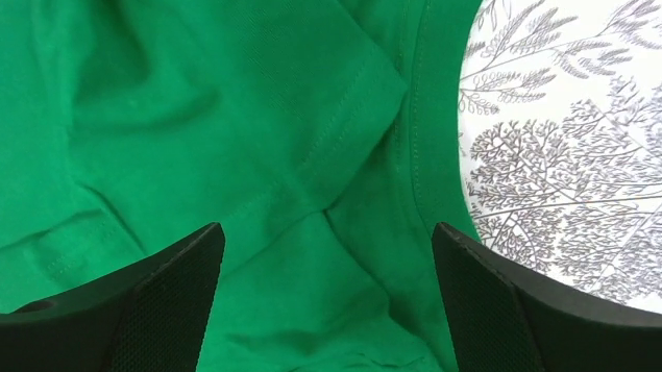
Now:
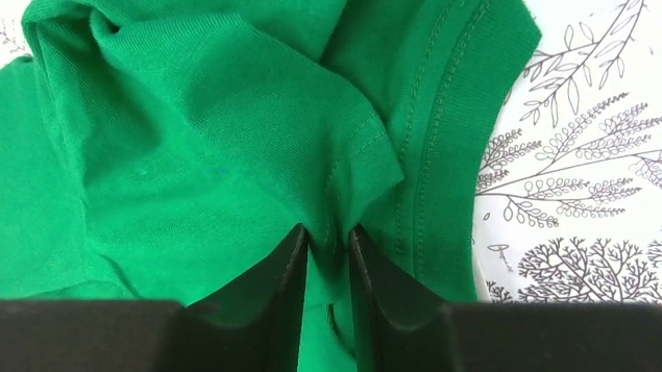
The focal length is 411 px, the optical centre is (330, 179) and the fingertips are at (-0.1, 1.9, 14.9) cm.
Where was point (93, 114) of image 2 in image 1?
[96, 31]
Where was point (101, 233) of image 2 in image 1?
[86, 164]
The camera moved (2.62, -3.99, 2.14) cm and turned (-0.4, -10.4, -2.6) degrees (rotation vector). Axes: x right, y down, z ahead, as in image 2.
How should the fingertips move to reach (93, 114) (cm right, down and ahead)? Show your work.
Match in image 1: (96, 31)
Lens distortion: small
With the camera's turn undone = (96, 31) rotated by (0.4, 10.4, 2.6) degrees = (192, 31)
Disparity in x = 192 - 93 = 99 px
Pixels from centre = 192 - 330 = -138 px
Depth = (focal length × move right - pixels from centre × move ahead) / disparity = (411 × 2.62 - (-138) × 2.14) / 99 = (1076.82 - (-295.32)) / 99 = 1372.14 / 99 = 13.9 cm
Right of the camera = (x - centre x) × depth / focal length = (93 - 330) × 13.9 / 411 = -8.0 cm
Down from the camera = (y - centre y) × depth / focal length = (114 - 179) × 13.9 / 411 = -2.2 cm
From the fingertips = (right, down, depth) - fingertips = (-8.0, -2.2, 13.9) - (-0.1, 1.9, 14.9) = (-7.9, -4.1, -1.0) cm
If I closed now, would that point be between the fingertips? no
